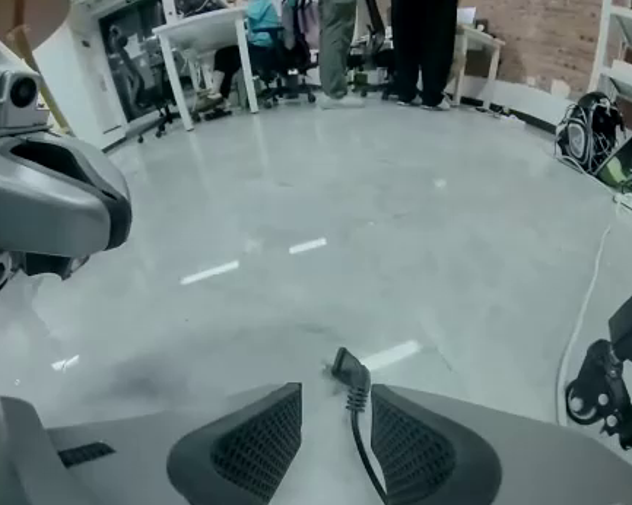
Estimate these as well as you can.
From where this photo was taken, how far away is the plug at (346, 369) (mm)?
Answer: 146 mm.
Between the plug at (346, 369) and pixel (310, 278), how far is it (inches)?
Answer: 4.2 in.
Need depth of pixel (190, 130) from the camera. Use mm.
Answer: 1442 mm.
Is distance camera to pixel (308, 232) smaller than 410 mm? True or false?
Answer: True.
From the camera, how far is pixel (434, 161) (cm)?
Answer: 47.3 cm.
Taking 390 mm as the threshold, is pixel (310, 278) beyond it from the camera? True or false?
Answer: False.
